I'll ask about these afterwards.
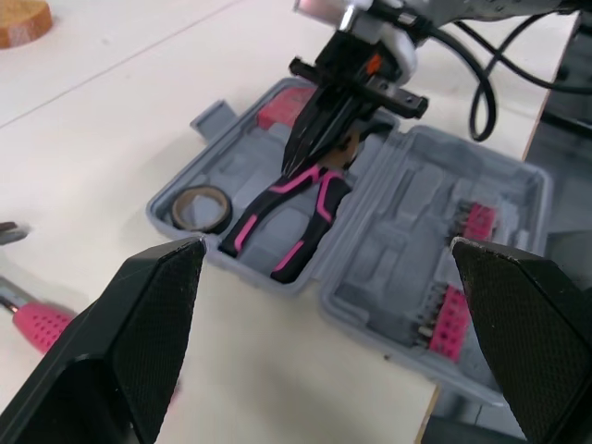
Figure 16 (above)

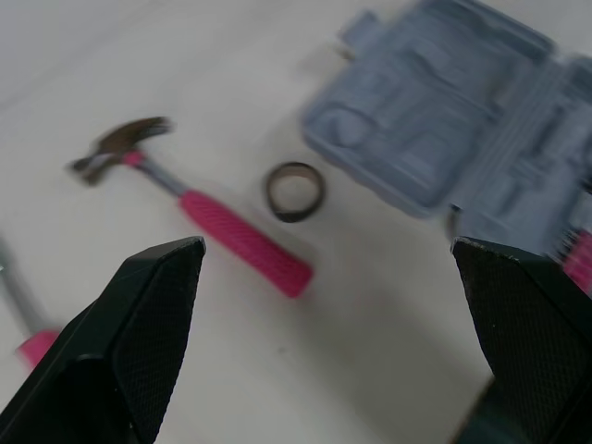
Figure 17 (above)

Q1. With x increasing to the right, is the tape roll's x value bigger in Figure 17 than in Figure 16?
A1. Yes.

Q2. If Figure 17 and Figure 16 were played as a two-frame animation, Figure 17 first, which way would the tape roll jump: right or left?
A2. Left.

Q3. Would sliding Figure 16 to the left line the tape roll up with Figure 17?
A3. No.

